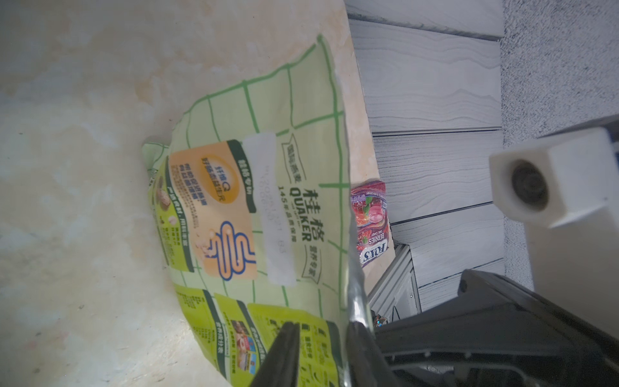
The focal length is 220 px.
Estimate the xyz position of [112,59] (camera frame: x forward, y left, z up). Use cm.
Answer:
(18.1, 16.9, 11.2)

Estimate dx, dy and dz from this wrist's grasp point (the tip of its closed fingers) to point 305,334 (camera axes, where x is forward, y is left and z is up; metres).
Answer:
(0.012, 0.005, -0.010)

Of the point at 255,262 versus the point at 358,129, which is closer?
the point at 255,262

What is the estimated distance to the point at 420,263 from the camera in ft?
1.896

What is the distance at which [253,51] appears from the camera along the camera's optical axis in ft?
0.870

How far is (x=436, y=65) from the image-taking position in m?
0.396

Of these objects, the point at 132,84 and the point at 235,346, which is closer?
the point at 235,346

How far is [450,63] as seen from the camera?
0.387m

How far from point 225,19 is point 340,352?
312 millimetres

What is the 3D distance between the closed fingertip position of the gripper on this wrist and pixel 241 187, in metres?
0.074

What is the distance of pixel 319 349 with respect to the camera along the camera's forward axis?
10.1 cm

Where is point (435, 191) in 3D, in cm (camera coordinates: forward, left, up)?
(49.2, -27.4, 2.6)

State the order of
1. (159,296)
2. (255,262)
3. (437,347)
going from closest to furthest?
(437,347), (255,262), (159,296)

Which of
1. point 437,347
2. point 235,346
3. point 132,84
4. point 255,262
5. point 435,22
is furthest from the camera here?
point 435,22

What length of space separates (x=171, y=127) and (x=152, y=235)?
0.099 metres

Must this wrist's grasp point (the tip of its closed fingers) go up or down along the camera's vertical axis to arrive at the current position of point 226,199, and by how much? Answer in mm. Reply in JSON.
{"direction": "up", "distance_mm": 52}

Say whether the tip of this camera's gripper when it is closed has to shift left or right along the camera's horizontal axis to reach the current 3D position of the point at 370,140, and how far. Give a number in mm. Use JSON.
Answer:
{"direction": "right", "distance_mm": 116}

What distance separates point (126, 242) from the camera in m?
0.192

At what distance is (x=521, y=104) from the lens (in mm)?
375

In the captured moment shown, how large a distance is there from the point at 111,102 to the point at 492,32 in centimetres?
52.3

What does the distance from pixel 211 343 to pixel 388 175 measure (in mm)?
462

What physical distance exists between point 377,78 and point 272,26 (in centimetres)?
24.3

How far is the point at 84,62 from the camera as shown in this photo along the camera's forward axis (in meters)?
0.170

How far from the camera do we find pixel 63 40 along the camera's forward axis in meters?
0.162

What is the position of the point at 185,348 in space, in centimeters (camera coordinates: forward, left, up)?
(22.7, 13.7, -14.3)

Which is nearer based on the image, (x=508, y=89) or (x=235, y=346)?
(x=235, y=346)
